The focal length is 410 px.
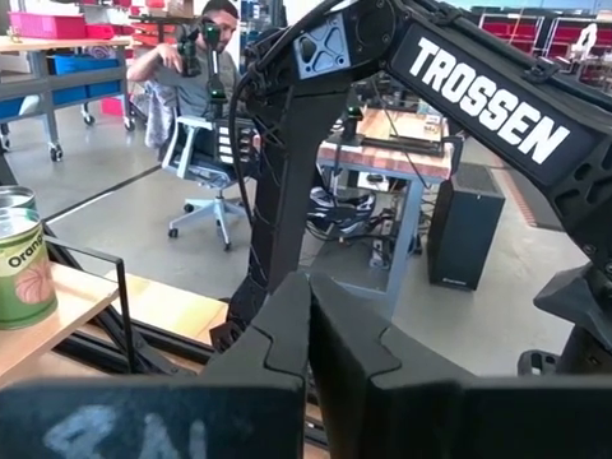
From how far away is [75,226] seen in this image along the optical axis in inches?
102.27

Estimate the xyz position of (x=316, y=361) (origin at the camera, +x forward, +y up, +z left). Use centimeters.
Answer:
(9.2, -2.9, -0.2)

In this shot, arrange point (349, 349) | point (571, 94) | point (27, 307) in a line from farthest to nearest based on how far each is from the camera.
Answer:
point (27, 307), point (571, 94), point (349, 349)

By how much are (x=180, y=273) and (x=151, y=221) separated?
711 mm

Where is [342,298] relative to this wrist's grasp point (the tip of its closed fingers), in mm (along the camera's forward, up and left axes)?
(-22, 3, -7)

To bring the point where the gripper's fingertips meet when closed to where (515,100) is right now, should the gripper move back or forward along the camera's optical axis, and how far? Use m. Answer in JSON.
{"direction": "forward", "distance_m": 0.107}

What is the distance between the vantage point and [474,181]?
96.03 inches

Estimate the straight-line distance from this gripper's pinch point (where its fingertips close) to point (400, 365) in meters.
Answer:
0.050

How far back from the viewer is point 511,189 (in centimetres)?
414.0

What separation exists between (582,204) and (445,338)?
1.935m

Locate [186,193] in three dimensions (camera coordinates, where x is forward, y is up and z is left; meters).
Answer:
(3.283, 0.298, 0.981)

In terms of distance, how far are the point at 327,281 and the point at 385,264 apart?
2012 millimetres

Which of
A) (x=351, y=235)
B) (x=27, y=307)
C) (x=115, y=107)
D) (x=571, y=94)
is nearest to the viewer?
(x=571, y=94)

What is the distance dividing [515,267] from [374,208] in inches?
42.33

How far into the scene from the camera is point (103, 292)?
0.449 metres

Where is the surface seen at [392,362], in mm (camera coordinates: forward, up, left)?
(63, -20, -13)

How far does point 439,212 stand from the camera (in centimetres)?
254.6

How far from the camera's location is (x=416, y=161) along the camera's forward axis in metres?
1.573

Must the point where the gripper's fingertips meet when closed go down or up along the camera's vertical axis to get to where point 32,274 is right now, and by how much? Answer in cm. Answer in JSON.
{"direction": "down", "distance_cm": 2.6}

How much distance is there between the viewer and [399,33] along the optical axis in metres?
0.249

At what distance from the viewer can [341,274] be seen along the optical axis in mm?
1982

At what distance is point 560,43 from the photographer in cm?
606.3

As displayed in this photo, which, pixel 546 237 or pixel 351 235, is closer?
pixel 351 235

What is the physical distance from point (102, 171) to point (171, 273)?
1791 millimetres

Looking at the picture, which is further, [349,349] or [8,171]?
[8,171]

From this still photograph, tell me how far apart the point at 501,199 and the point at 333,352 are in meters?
2.337
